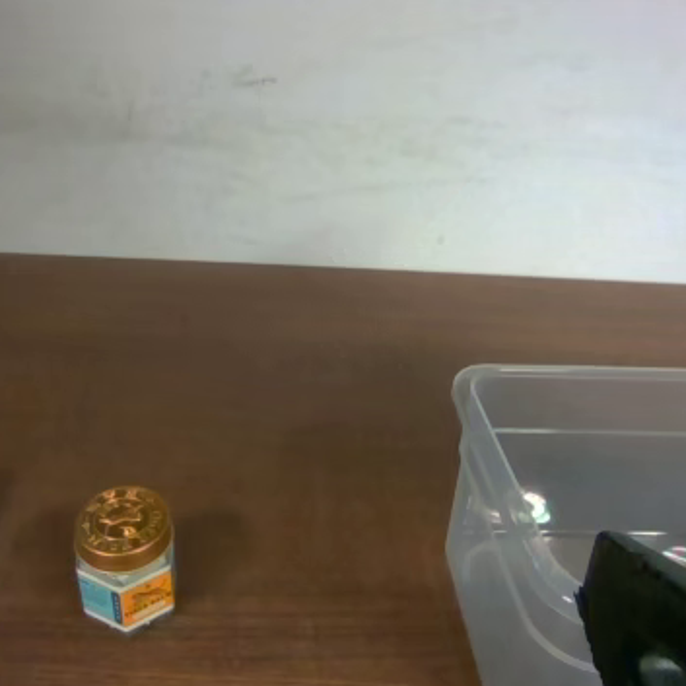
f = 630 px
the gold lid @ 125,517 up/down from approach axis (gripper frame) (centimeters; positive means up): -11
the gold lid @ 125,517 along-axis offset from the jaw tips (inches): 5
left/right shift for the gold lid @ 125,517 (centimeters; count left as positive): +7
